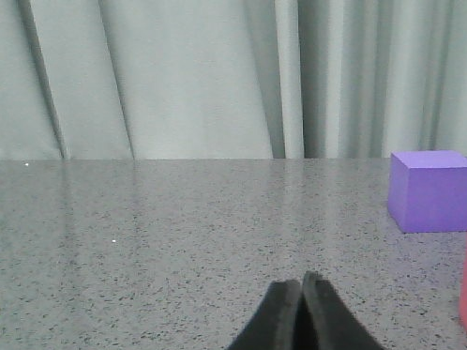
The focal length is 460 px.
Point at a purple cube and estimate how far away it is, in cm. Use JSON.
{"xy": [434, 182], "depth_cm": 39.1}
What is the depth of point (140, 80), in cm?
61.8
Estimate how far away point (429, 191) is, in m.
0.39
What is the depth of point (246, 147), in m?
0.65
